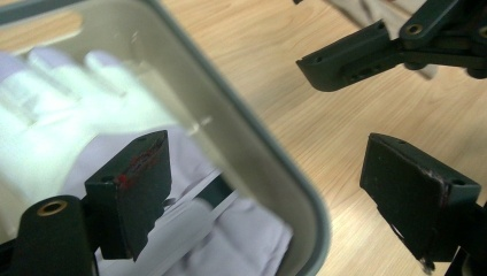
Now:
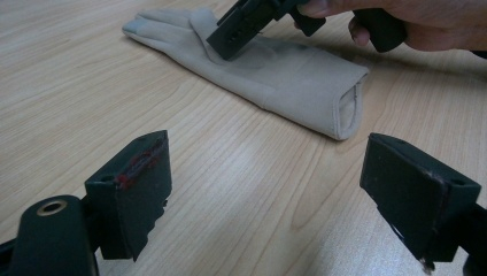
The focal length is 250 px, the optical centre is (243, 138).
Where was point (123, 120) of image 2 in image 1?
[278, 93]
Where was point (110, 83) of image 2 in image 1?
[266, 60]
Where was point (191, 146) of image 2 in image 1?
[315, 123]
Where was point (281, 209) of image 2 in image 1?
[354, 170]
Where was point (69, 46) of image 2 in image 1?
[231, 13]
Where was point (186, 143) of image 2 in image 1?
[312, 120]
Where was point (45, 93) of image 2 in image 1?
[228, 56]
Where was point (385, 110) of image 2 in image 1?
[414, 134]
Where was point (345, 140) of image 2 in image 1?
hidden
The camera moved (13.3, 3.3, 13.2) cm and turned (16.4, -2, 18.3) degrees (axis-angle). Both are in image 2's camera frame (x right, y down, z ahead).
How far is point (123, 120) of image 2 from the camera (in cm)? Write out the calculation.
Same point in image 1: (278, 93)
Lens distortion: small
Without the rotation = (278, 93) rotated by (-16.4, 2, -18.3) degrees = (282, 154)
Parallax in x = 282 − 123 = 159 px
Pixels from centre = 282 − 243 = 39 px
Depth = (focal length × move right − pixels from centre × move ahead) / parallax = (250 × 13.3 − 39 × 13.2) / 159 = (3325 − 514.8) / 159 = 2810.2 / 159 = 17.7 cm
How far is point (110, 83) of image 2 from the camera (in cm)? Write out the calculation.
Same point in image 1: (266, 60)
Lens distortion: small
Without the rotation = (266, 60) rotated by (-16.4, 2, -18.3) degrees = (260, 128)
Parallax in x = 260 − 110 = 150 px
Pixels from centre = 260 − 243 = 17 px
Depth = (focal length × move right − pixels from centre × move ahead) / parallax = (250 × 13.3 − 17 × 13.2) / 150 = (3325 − 224.4) / 150 = 3100.6 / 150 = 20.7 cm
